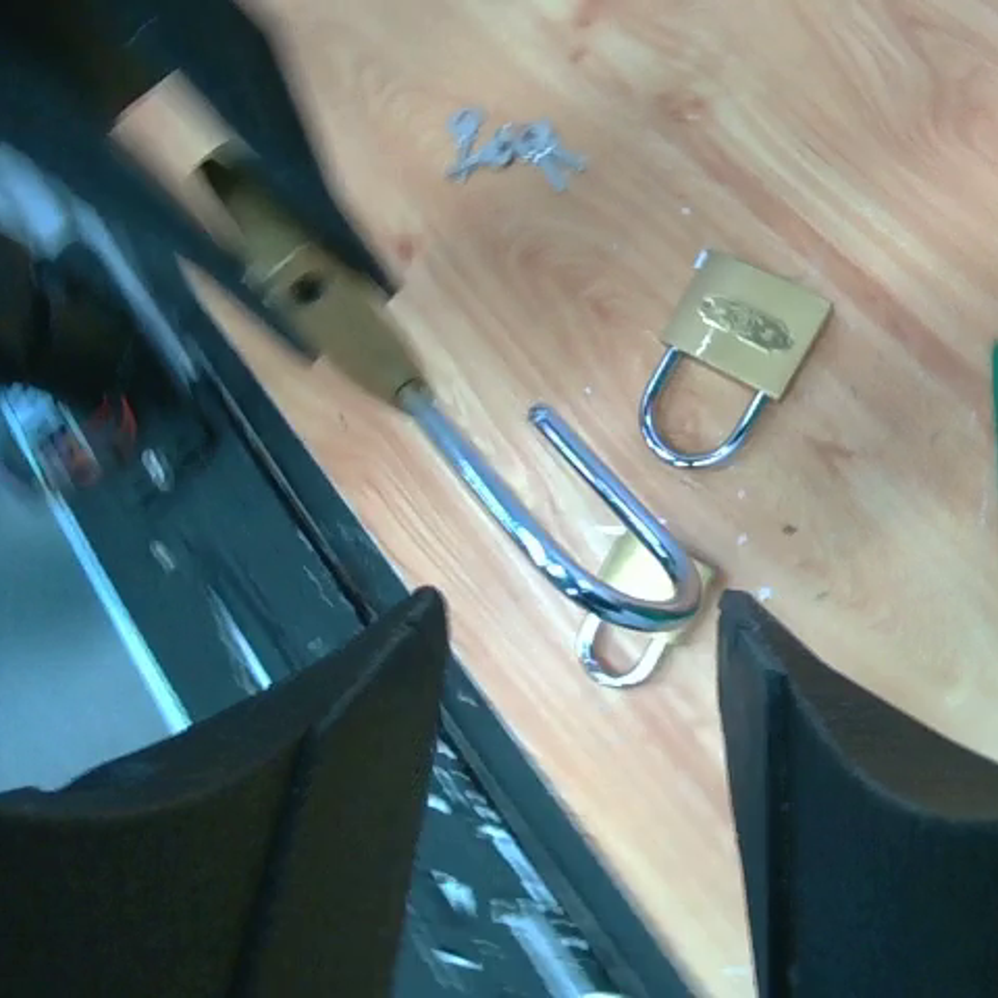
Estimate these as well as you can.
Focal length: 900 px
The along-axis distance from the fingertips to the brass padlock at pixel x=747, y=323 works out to 24 centimeters.
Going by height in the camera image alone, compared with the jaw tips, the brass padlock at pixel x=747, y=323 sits higher.
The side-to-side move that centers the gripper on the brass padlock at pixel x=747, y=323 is 6 centimeters right.
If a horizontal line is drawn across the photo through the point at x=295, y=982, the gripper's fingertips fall above it.
